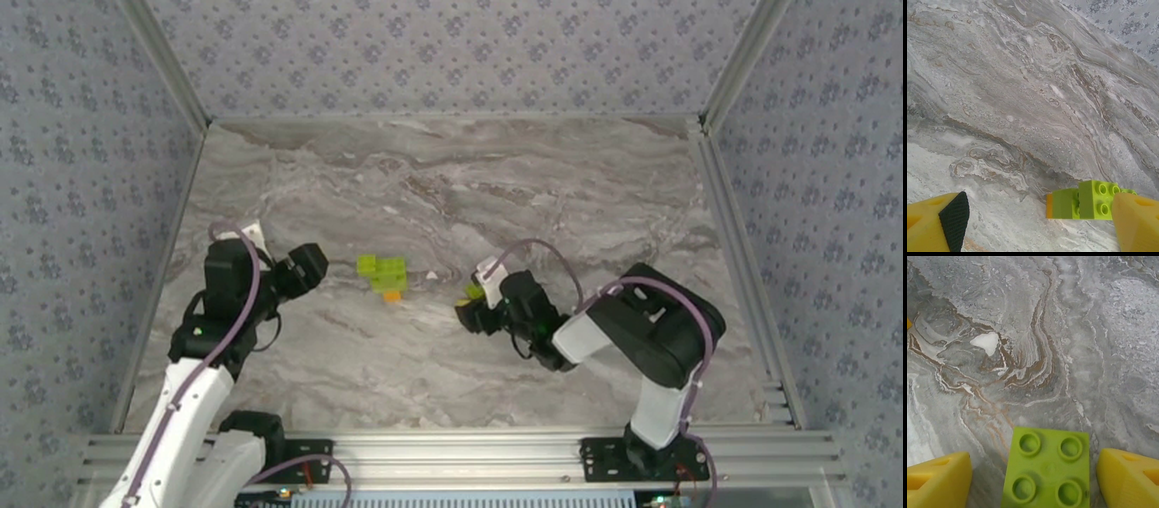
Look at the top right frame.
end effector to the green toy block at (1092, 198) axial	6 cm
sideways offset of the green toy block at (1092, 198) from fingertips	right: 4 cm
